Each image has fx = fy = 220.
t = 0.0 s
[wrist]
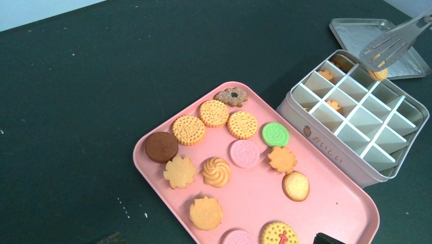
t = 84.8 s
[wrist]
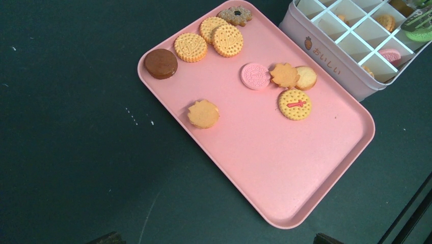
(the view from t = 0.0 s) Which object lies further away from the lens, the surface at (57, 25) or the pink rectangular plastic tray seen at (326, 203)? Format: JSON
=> {"value": "surface at (57, 25)"}
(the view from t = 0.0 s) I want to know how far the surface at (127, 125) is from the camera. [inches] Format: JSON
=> {"value_in": 12.8}
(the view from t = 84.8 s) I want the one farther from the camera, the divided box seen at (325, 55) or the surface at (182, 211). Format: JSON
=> {"value": "divided box seen at (325, 55)"}
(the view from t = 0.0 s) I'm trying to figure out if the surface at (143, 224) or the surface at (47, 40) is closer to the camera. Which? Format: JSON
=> {"value": "surface at (143, 224)"}
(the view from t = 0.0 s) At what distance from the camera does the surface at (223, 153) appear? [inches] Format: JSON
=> {"value_in": 12.7}
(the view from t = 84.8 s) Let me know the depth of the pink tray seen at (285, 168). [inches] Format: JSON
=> {"value_in": 11.6}
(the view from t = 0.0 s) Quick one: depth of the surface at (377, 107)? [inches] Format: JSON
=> {"value_in": 14.1}
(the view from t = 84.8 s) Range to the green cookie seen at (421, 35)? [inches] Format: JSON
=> {"value_in": 12.4}
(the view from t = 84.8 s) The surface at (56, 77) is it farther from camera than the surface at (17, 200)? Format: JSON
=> {"value": true}
